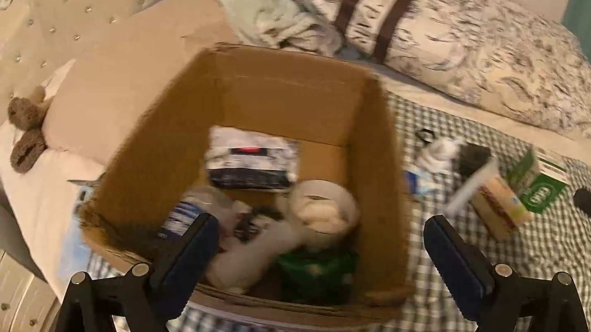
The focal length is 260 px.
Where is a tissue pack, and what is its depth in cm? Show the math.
Pixel: (250, 159)
Edge pixels: (204, 156), (298, 164)
Size in pixels = √((298 - 204)² + (164 - 156)²) = 94 px
Actual size ≈ 12.1 cm
Distance = focal length · actual size / size in pixels = 260 · 12.1 / 94 = 33.5 cm
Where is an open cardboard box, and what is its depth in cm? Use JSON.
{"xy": [372, 176], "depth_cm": 24.5}
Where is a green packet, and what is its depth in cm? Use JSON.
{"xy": [317, 271], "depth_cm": 20.7}
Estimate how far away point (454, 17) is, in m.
0.455
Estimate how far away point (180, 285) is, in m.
0.067
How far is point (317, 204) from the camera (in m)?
0.278
